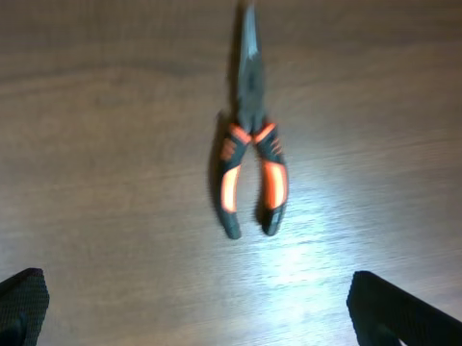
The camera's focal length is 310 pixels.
- In 3D, how far are the fingertips from the pliers? Round it. Reply in plain English.
- Something like 15 centimetres.
